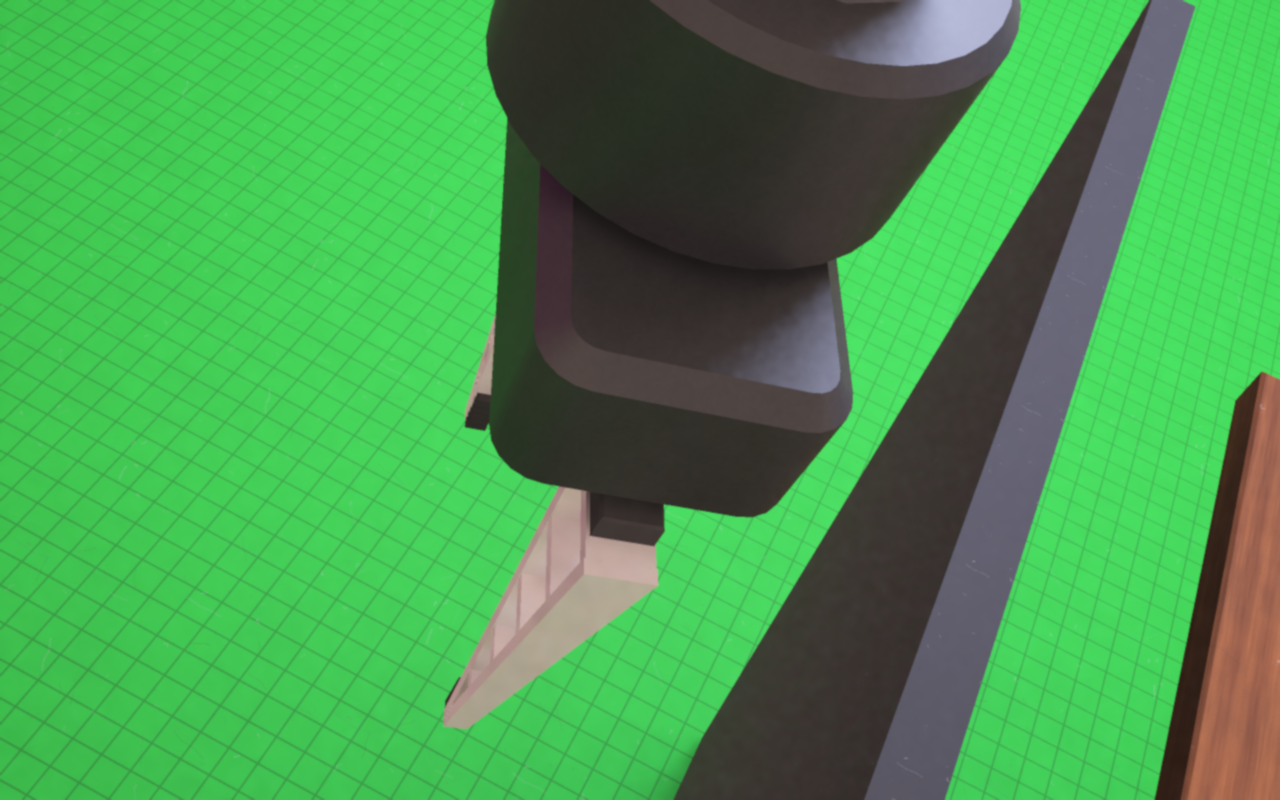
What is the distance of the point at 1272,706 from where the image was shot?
0.628m

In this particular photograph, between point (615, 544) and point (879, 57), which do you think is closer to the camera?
point (879, 57)

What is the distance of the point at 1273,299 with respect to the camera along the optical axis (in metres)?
1.871

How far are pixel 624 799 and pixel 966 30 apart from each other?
3.665ft

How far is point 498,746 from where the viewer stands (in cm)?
124.0

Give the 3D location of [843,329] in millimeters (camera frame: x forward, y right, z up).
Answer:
(220, 32, 11)

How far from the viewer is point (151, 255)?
4.881ft

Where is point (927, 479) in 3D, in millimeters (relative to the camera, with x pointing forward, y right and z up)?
(585, 119, -33)

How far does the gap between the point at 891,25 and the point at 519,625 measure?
13.1 cm

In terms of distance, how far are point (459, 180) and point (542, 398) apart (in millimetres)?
1495

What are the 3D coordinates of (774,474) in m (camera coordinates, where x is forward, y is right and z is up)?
(0.216, 0.020, -0.011)

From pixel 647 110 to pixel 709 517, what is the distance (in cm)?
126.5

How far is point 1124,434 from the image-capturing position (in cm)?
165.3

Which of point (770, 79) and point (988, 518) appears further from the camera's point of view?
point (988, 518)

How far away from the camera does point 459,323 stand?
60.10 inches

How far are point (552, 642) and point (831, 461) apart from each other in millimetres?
1287

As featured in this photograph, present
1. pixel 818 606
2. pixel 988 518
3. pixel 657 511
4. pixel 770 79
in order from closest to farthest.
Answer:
pixel 770 79
pixel 657 511
pixel 988 518
pixel 818 606

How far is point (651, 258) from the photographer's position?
0.687 feet

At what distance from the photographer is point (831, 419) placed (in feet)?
0.682

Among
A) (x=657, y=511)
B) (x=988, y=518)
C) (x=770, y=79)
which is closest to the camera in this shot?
(x=770, y=79)

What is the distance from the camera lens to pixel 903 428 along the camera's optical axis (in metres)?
0.821

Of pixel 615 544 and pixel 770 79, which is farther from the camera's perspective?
pixel 615 544

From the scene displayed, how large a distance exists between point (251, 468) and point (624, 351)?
121.8cm
